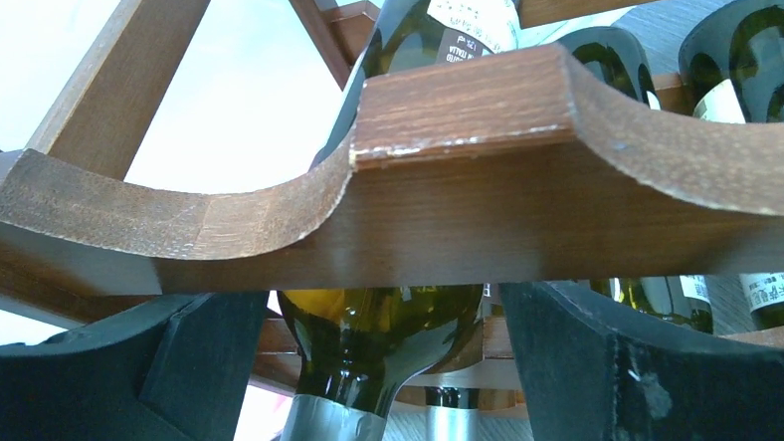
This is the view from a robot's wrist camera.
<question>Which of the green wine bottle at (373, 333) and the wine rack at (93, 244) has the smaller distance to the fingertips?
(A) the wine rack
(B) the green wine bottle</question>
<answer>(B)</answer>
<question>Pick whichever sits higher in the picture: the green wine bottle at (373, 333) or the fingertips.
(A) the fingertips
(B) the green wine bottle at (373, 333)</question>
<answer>(A)</answer>
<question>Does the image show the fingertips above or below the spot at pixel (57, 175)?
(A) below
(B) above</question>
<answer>(A)</answer>
